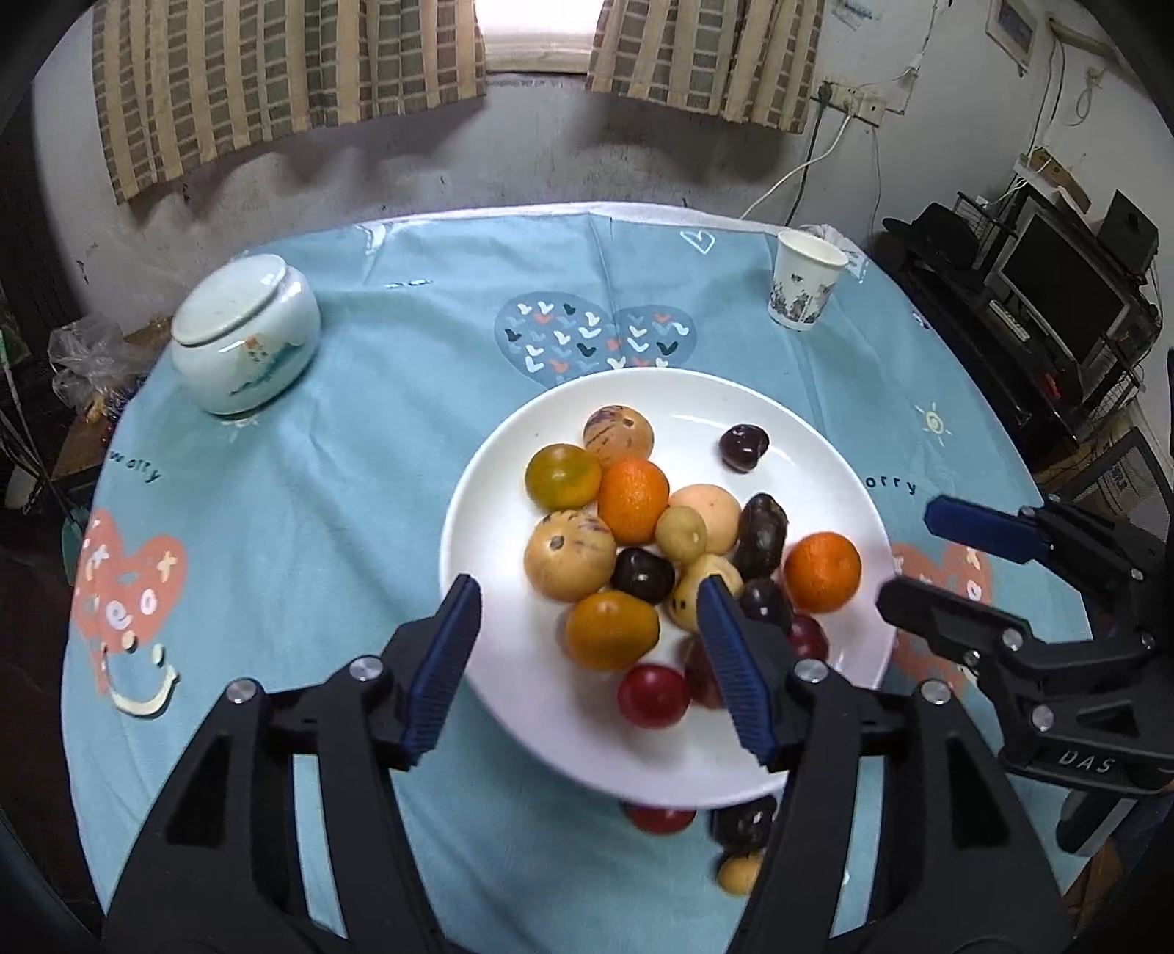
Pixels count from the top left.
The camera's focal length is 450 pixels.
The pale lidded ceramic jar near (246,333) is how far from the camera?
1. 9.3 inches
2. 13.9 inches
1
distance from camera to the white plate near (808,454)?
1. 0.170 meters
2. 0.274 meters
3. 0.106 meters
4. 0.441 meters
2
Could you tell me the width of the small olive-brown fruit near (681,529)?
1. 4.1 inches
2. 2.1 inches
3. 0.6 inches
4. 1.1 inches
4
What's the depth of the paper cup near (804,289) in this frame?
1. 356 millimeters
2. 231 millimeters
1
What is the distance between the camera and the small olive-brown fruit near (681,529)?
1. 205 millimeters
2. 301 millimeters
1
